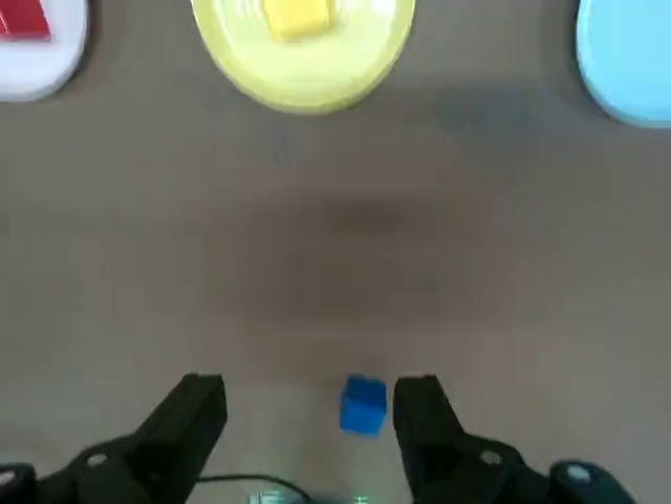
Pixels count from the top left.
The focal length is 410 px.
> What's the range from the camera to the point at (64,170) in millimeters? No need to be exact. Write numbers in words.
four hundred seventeen millimetres
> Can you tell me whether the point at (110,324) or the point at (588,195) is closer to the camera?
the point at (588,195)
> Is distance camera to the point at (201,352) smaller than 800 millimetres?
yes
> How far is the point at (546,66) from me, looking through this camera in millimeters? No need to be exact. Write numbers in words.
three hundred fifty-two millimetres
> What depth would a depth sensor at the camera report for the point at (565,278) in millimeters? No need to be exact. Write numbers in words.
four hundred forty-three millimetres
